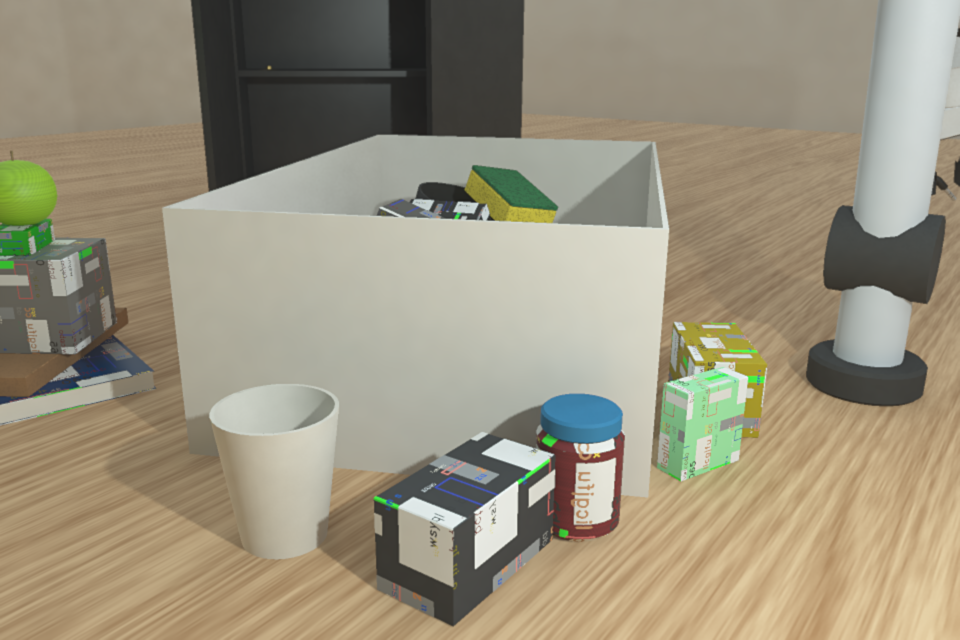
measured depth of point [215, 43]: 1526 millimeters.
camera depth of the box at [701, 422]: 697 millimeters.
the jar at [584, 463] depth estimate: 591 millimeters.
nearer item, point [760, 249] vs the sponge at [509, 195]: The sponge at [509, 195].
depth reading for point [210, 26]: 1486 millimeters.
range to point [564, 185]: 1209 millimeters.
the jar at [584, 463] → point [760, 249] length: 1044 millimeters.
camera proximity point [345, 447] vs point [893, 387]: Point [345, 447].
